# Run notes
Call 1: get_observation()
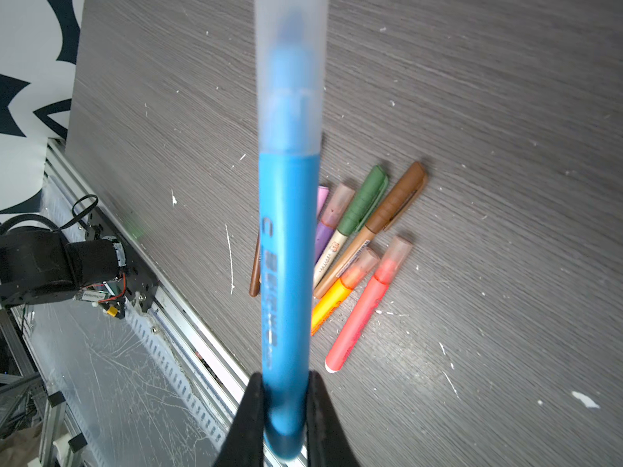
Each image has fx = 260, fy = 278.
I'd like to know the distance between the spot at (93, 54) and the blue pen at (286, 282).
They're about 23.1 inches apart.
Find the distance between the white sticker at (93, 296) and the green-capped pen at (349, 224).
It's about 15.8 inches.
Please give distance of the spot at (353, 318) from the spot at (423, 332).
Around 2.2 inches.
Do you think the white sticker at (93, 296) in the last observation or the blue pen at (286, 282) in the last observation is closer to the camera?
That would be the blue pen.
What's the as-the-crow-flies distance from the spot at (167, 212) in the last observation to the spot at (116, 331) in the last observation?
About 10.1 inches, straight-line.
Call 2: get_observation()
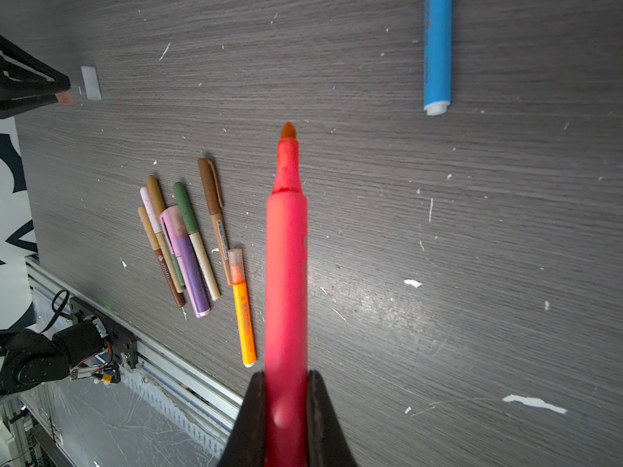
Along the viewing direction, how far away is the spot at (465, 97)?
Approximately 7.3 inches.
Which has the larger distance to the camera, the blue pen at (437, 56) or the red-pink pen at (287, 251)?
My answer is the blue pen.
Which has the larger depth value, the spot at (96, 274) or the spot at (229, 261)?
The spot at (96, 274) is farther.
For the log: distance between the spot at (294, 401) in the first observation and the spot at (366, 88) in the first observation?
Somewhere around 8.7 inches.
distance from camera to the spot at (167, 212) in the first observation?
Close to 14.2 inches.
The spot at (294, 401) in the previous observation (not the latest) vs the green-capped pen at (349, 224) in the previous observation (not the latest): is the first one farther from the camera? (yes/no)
No
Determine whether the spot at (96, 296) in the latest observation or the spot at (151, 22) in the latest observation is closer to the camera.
Looks like the spot at (151, 22) in the latest observation.
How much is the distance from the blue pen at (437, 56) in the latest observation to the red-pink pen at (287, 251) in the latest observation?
I'd say 6.6 inches.
